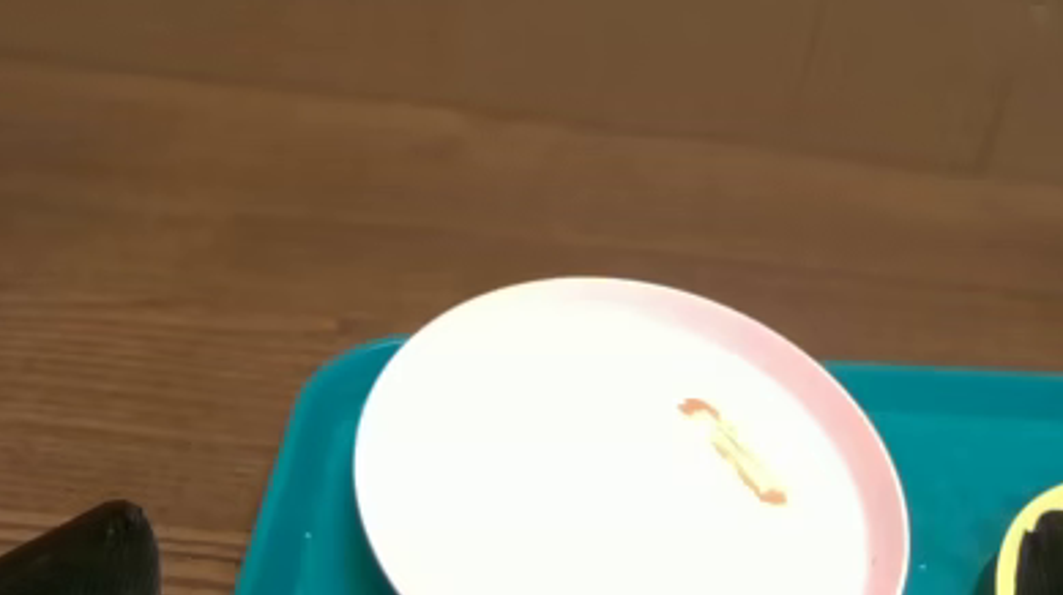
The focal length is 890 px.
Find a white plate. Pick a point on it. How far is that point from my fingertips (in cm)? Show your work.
Where the fingertips would meet: pixel (580, 550), depth ≈ 9.5 cm
White plate: pixel (629, 489), depth ≈ 32.0 cm
Ahead = object depth - fingertip depth = 32.0 - 9.5 = 22.5 cm
Right of the fingertips ≈ 1.5 cm
Down from the fingertips ≈ 5.7 cm
Straight-line distance = √(ahead² + right² + down²) = √(22.5² + 1.5² + 5.7²) = 23.3 cm
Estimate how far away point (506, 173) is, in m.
0.534
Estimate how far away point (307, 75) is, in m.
0.594
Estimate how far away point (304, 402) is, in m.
0.324
